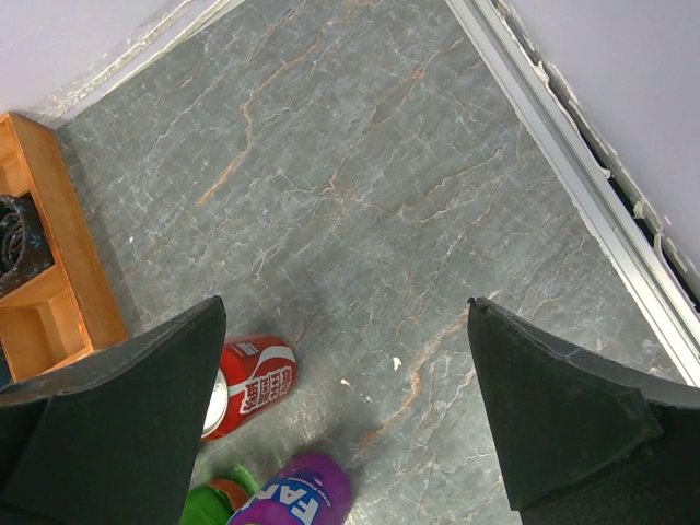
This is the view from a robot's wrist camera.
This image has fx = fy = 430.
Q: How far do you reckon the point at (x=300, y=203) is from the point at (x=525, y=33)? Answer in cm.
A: ~26.8 cm
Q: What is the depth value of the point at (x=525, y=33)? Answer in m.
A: ~0.401 m
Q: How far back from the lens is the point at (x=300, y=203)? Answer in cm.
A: ~38.7 cm
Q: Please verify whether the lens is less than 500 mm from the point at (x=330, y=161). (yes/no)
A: Yes
